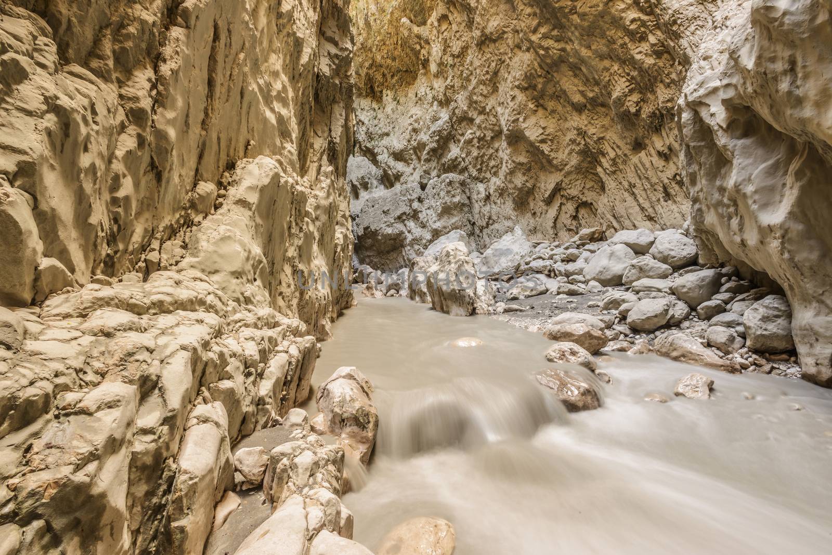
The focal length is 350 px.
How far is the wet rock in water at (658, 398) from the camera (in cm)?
356.8
